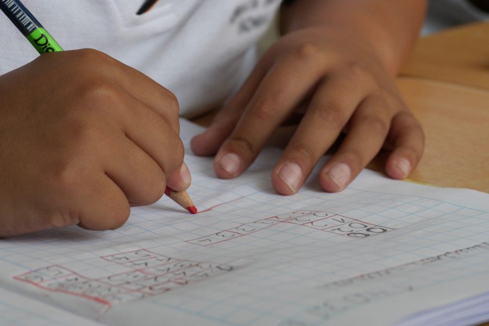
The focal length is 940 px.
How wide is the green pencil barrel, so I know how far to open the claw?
7 mm.
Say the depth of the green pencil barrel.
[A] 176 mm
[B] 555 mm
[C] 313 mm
[C]
